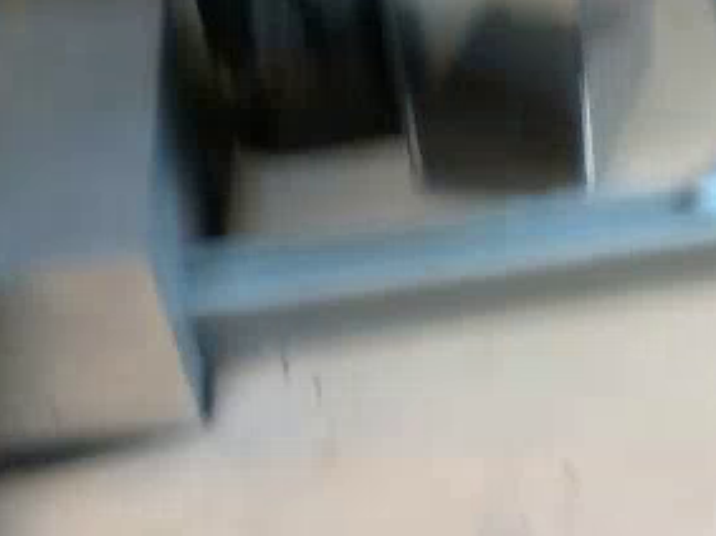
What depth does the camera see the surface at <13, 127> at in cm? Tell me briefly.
Estimated at 55.0 centimetres.
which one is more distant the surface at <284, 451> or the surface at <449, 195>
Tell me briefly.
It would be the surface at <449, 195>.
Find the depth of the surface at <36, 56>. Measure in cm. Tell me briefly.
59.1 centimetres, roughly.
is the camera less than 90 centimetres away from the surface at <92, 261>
yep
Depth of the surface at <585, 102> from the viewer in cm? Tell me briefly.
About 57.4 centimetres from the camera.
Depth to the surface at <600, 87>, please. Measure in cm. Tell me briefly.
58.8 centimetres from the camera.
